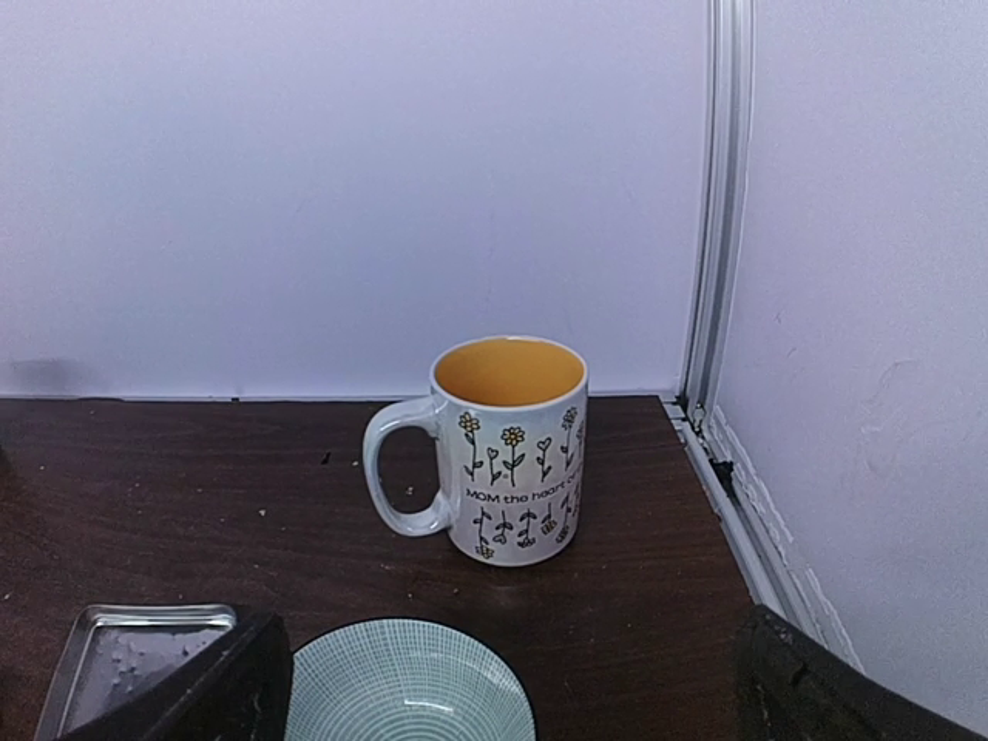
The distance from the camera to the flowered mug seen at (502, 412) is twenty-five centimetres.
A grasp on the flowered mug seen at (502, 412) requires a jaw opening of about twelve centimetres.
